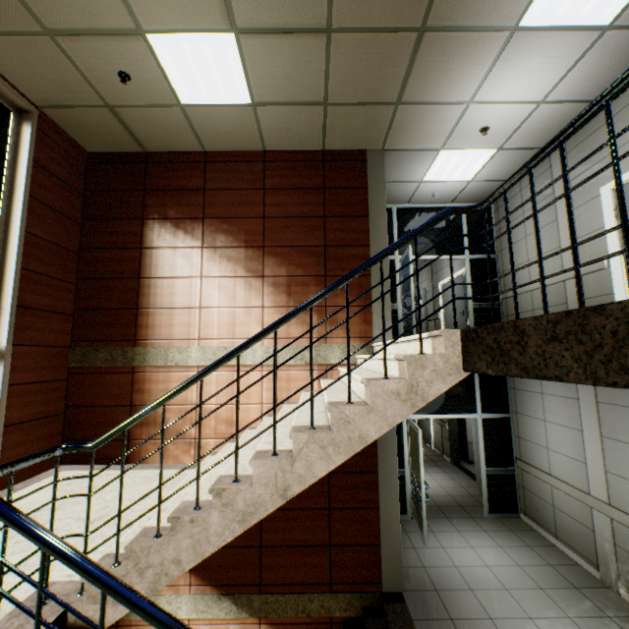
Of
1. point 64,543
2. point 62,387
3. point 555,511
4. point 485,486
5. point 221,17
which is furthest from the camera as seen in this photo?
point 485,486

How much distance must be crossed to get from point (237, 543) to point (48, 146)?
636 cm

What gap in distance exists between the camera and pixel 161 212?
17.1ft

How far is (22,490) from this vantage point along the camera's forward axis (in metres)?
3.80

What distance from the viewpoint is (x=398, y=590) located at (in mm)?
4461

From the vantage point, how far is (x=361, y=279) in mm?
5078

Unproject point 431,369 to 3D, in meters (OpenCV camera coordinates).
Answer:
(0.83, 0.39, 2.23)

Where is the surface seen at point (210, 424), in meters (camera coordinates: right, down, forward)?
(-1.58, 1.67, 4.78)

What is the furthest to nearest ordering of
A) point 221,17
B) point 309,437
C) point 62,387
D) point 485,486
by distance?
point 485,486, point 62,387, point 221,17, point 309,437

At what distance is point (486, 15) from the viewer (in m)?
3.25

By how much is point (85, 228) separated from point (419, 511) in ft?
25.3

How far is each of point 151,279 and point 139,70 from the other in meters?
2.76

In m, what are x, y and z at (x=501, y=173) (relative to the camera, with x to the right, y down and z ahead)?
(3.63, -2.74, 6.11)

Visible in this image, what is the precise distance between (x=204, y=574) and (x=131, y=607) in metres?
4.05

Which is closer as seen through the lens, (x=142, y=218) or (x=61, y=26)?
(x=61, y=26)

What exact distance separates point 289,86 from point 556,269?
5.18 m

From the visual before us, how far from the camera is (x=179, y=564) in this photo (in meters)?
2.06

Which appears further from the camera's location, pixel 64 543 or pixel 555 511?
pixel 555 511

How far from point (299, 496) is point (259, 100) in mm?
5650

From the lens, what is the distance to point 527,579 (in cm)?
467

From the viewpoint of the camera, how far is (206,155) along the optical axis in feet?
17.6

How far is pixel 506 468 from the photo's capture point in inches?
259

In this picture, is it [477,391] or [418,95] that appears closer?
[418,95]
